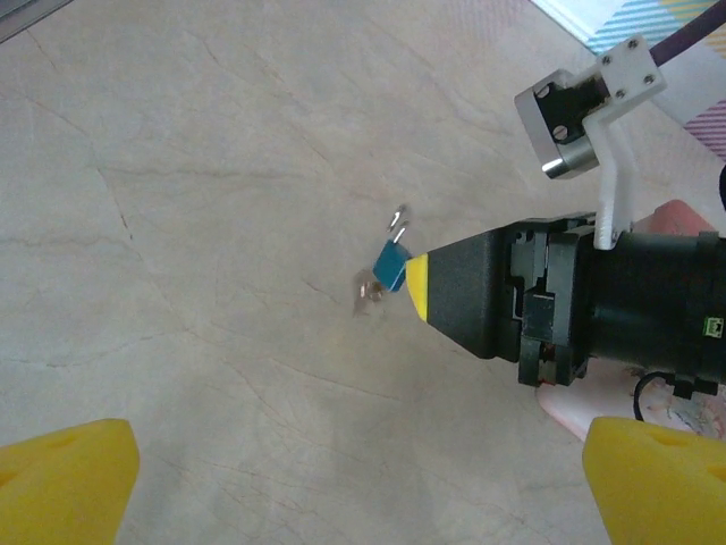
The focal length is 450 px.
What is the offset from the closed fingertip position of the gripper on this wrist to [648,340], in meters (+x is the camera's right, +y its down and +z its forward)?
(0.105, -0.011, 0.068)

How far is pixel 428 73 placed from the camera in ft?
1.352

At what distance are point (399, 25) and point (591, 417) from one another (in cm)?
37.4

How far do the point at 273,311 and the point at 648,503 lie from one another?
0.219 metres

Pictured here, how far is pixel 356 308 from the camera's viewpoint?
292 mm

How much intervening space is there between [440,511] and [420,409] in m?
0.060

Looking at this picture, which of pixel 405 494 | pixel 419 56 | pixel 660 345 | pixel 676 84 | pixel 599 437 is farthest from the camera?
pixel 676 84

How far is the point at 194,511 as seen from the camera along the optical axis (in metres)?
0.216

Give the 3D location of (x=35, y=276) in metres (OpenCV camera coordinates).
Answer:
(-0.165, 0.001, 0.227)

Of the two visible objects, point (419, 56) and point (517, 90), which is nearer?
point (419, 56)

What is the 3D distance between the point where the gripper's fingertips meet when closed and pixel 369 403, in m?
0.184

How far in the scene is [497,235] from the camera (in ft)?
0.606

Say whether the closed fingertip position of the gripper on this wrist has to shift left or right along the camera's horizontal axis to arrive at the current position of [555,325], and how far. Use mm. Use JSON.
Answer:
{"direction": "right", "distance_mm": 73}

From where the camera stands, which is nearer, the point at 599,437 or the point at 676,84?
the point at 599,437

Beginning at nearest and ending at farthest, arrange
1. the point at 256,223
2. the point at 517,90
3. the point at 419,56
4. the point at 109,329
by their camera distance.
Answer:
1. the point at 109,329
2. the point at 256,223
3. the point at 419,56
4. the point at 517,90

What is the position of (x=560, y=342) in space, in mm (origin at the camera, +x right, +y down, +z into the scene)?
(75, 25, 163)

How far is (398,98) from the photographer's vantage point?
1.257ft

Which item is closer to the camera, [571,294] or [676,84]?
[571,294]

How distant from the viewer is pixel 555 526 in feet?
0.949

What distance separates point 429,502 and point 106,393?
189 millimetres

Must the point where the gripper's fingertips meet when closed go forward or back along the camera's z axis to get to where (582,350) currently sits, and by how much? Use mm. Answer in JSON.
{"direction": "forward", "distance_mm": 79}

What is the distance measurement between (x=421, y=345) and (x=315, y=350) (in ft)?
0.245

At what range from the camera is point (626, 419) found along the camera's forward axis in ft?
0.278

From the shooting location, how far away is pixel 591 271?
0.171m

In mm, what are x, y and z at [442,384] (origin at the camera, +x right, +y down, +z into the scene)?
(57, 73, 296)

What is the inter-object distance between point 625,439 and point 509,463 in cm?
23.9

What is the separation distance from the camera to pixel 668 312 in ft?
0.508
